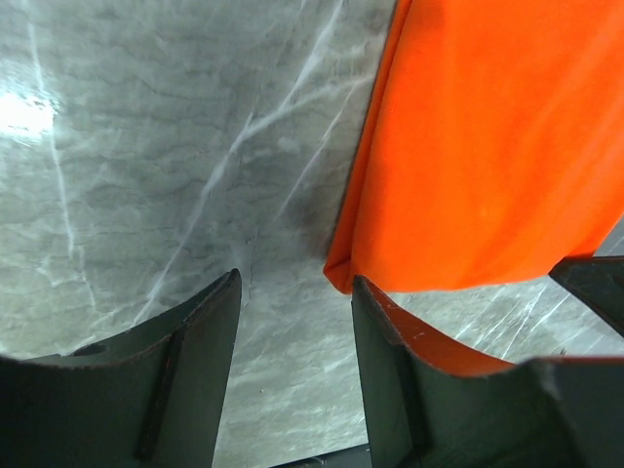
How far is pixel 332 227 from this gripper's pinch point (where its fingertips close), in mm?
33

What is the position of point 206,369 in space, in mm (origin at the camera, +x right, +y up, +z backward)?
(-28, -36, -103)

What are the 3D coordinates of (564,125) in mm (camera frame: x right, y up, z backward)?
(112, 49, -167)

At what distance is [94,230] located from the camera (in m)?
0.128

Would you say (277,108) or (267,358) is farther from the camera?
(267,358)

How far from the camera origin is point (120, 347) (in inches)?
2.98

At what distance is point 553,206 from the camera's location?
18.7 centimetres

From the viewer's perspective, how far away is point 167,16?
0.347 ft

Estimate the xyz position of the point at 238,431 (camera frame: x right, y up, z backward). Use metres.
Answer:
(-0.042, -0.113, -0.219)

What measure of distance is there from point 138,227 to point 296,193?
2.34 inches

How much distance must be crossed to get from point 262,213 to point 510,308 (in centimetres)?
20.8

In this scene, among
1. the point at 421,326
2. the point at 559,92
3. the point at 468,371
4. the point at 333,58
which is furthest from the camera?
the point at 559,92

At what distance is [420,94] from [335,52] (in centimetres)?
3.5

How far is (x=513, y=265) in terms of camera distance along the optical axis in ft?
0.657

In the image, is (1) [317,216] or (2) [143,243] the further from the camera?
(1) [317,216]

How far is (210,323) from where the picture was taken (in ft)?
0.348

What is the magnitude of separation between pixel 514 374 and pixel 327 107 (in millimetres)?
118

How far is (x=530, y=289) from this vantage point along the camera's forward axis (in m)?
0.265

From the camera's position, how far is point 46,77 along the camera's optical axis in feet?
0.335

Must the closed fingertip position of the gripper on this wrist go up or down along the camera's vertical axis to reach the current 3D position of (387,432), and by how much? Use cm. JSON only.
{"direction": "down", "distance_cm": 2.5}

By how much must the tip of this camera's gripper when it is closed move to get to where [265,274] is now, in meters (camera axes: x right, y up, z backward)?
(-0.014, 0.001, -0.018)

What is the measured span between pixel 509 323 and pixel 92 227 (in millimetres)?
276

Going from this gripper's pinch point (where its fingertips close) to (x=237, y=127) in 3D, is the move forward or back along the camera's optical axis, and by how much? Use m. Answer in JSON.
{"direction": "back", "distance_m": 0.020}

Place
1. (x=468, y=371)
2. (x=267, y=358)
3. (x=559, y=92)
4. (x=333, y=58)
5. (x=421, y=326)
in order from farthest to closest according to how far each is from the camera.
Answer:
(x=267, y=358)
(x=559, y=92)
(x=333, y=58)
(x=421, y=326)
(x=468, y=371)

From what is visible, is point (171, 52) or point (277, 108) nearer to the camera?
point (171, 52)

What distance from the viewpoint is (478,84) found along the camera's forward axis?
147mm

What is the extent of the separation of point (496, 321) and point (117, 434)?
0.267m
